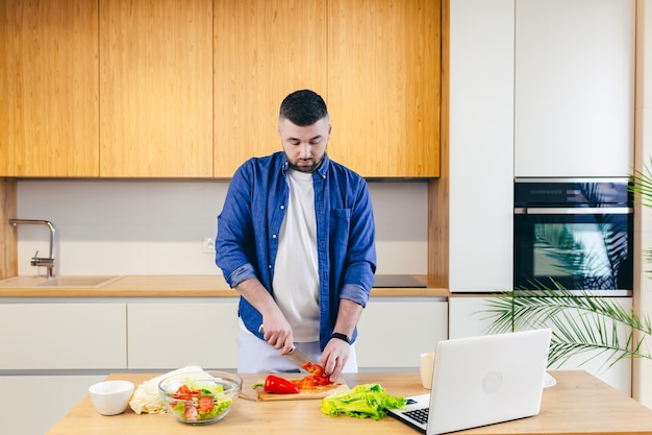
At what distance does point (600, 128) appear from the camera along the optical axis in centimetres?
321

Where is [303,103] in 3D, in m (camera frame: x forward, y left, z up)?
(2.00, 0.07, 0.34)

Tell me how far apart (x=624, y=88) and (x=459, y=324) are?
137 cm

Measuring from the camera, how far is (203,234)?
3773 millimetres

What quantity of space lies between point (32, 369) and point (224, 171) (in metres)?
1.31

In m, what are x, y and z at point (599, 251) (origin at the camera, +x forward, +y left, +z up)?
(3.25, -1.32, -0.17)

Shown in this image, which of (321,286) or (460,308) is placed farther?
(460,308)

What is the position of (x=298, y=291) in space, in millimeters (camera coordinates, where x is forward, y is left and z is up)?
(2195, 90, -241)

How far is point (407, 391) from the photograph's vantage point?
177 centimetres

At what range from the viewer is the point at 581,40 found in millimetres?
3201

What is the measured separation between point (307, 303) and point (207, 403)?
762mm

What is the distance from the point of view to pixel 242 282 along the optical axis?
2.08 m

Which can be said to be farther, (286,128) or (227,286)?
(227,286)

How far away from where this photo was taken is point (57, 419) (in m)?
3.17

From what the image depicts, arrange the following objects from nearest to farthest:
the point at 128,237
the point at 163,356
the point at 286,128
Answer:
the point at 286,128
the point at 163,356
the point at 128,237

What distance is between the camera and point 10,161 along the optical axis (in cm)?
337

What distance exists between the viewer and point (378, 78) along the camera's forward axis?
3.38 meters

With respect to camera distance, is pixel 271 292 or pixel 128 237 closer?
pixel 271 292

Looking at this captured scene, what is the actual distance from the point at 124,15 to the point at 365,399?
2.52 meters

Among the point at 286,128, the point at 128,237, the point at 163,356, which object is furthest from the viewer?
the point at 128,237

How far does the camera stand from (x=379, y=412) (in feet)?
5.15

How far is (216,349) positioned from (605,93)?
2.22m

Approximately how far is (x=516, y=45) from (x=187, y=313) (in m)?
2.01
